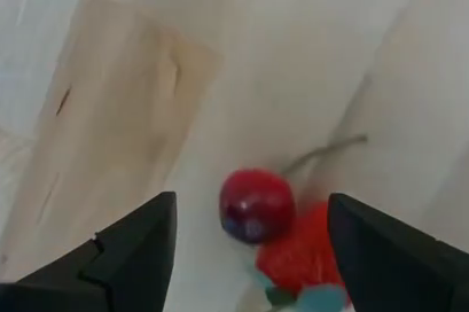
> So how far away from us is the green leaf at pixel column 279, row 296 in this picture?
Roughly 12.1 centimetres.
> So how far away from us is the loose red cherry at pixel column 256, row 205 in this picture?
Roughly 11.3 centimetres.
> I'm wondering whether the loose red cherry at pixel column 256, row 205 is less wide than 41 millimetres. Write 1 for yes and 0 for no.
1
